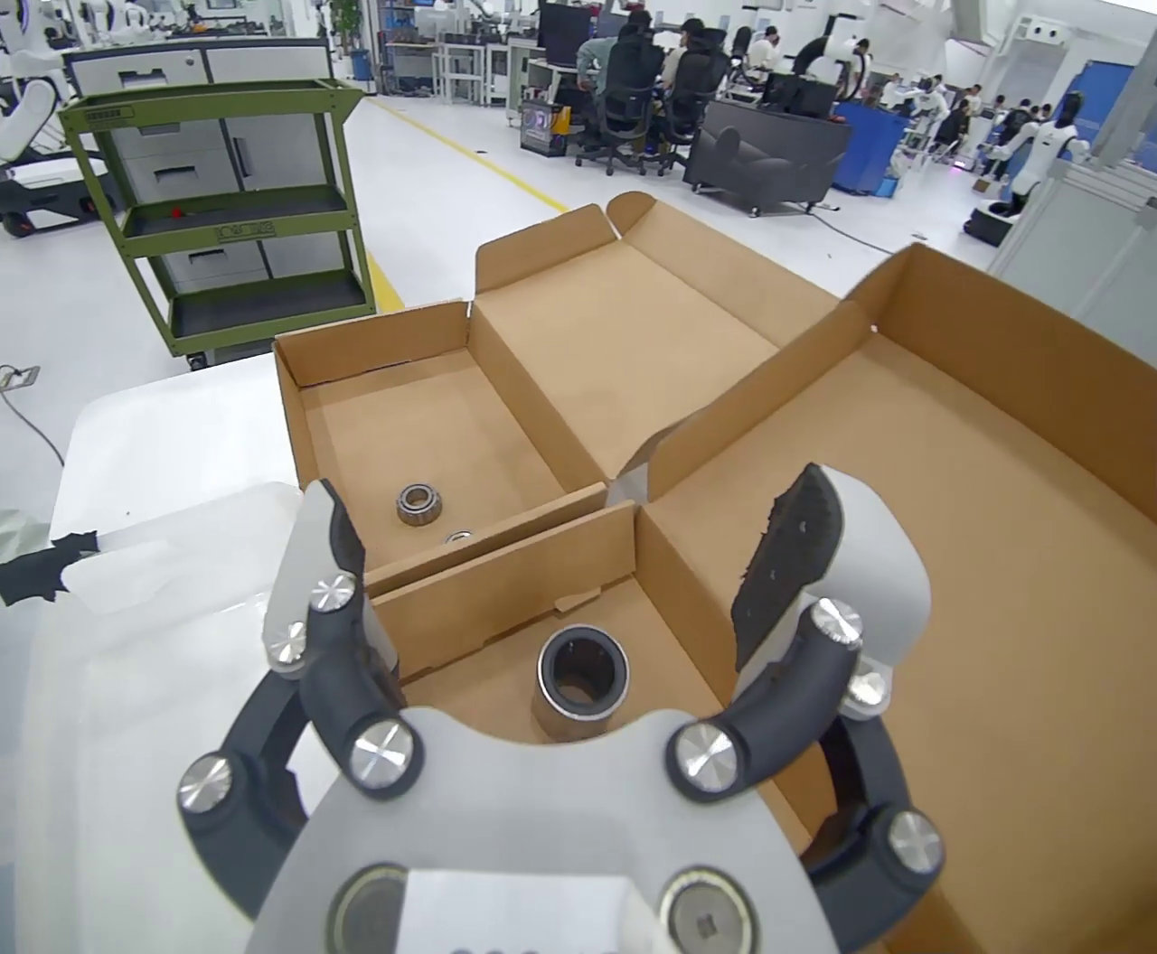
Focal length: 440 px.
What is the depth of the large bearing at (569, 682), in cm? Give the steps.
True size ≈ 4.9 cm
Endpoints: (537, 678), (627, 690)
Apparent size = √((627 − 537)² + (690 − 678)²) = 91 px
Distance from the camera = focal length × true size / apparent size = 440 × 4.9 / 91 = 23.7 cm
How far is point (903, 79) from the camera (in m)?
3.345
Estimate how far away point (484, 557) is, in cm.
27.8
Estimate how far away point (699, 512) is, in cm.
29.5
